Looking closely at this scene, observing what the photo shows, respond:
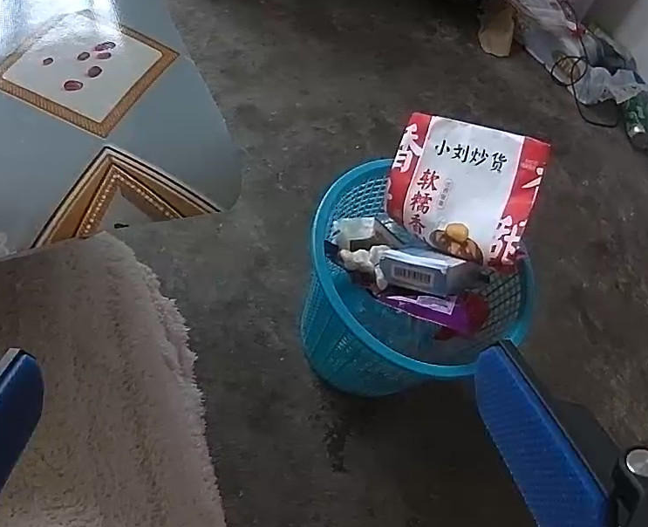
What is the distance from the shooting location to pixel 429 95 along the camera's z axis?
1.023 m

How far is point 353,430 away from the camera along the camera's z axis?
26.11 inches

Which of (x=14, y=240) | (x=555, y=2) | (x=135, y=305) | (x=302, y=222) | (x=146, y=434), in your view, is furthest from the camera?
(x=555, y=2)

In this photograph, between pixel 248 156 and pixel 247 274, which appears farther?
pixel 248 156

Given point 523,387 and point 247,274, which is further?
point 247,274

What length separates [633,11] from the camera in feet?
4.197

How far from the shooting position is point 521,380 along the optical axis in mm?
100

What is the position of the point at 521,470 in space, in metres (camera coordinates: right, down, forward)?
(0.039, 0.040, 0.094)

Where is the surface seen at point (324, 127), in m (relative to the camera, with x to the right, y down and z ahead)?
(0.004, -0.231, 0.898)

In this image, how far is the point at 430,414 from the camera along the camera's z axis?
0.701 meters

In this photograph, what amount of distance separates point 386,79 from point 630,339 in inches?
26.95

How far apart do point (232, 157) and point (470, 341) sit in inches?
17.92

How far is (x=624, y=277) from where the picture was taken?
3.067ft

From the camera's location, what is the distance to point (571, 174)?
1030mm

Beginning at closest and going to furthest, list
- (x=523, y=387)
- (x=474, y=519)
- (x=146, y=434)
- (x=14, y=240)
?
(x=523, y=387), (x=14, y=240), (x=146, y=434), (x=474, y=519)

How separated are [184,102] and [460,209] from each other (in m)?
0.382

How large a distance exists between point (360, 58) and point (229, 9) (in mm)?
289

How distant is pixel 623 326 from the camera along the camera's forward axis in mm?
874

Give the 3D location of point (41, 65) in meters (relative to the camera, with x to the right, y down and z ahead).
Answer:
(-0.124, -0.086, 0.201)

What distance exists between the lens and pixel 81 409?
20.6 cm

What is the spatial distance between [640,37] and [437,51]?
755mm

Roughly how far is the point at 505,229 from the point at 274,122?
0.498 m

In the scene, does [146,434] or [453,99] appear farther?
[453,99]
